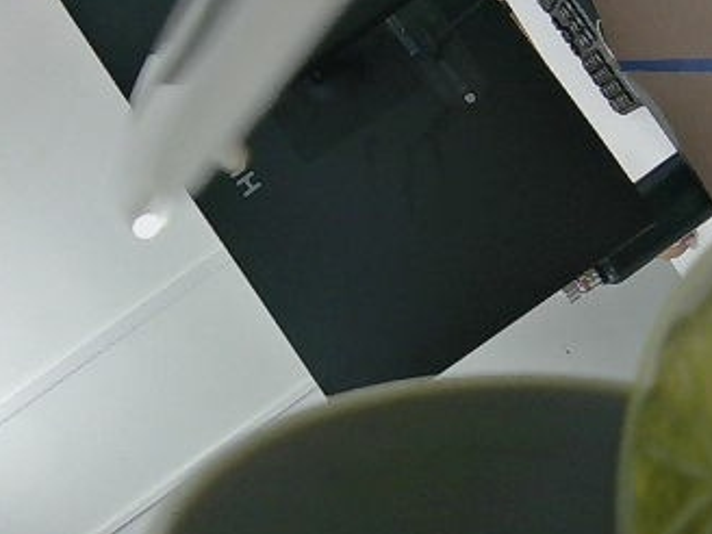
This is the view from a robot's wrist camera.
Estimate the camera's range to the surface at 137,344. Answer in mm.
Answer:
It's 2737 mm away.
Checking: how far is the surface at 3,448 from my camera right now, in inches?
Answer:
Approximately 109.0 in.
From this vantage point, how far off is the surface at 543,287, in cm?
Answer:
The surface at 543,287 sits about 83.9 cm away.
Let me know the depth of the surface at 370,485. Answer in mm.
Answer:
About 155 mm from the camera.
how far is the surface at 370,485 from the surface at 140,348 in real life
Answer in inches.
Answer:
My estimate is 104.5 in.
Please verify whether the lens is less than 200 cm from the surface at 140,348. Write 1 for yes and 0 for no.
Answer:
0
